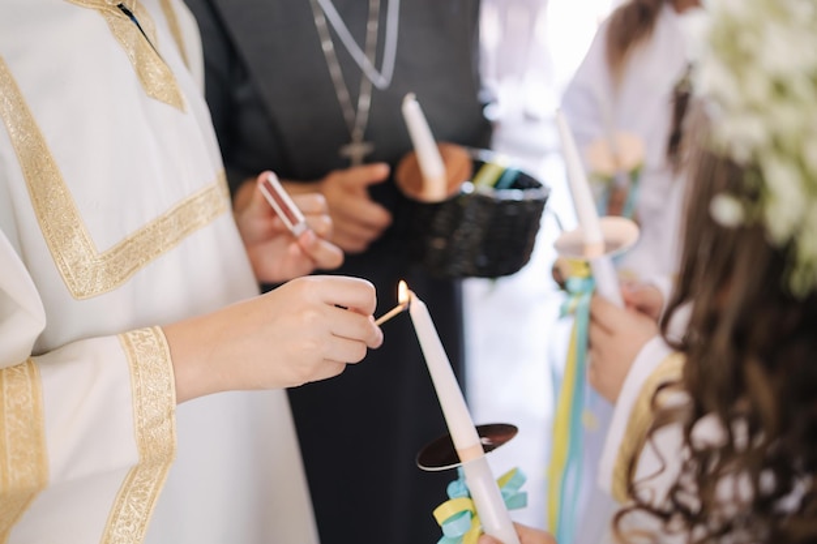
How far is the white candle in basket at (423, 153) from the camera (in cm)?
121.0
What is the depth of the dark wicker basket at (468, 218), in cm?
115.8
